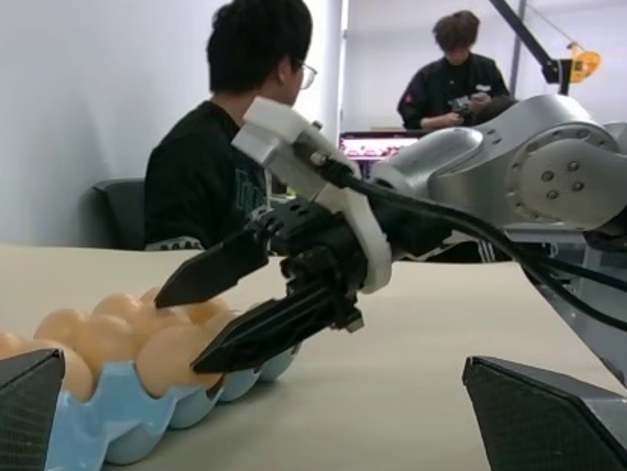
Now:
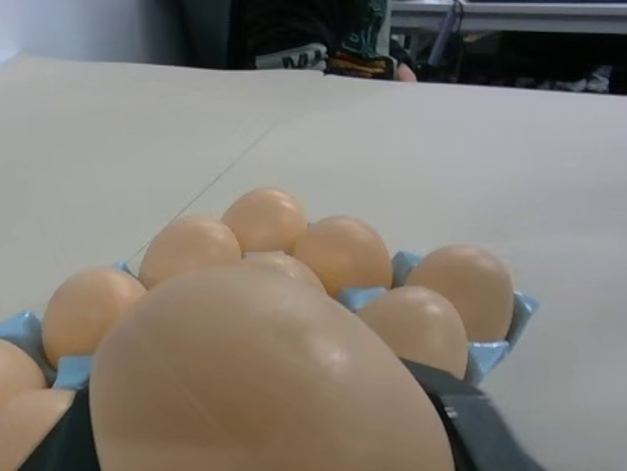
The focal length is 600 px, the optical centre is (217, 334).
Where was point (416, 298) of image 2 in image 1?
hidden
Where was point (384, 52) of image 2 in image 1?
hidden
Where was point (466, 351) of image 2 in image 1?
hidden
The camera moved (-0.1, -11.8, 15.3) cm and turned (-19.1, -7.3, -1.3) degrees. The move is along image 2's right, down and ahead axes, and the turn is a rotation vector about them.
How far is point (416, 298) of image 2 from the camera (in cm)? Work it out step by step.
In image 1: hidden, so can't triangulate
Depth by eye ~ 19.1 cm
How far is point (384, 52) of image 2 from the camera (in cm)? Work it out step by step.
In image 1: hidden, so can't triangulate
Depth by eye ~ 96.4 cm
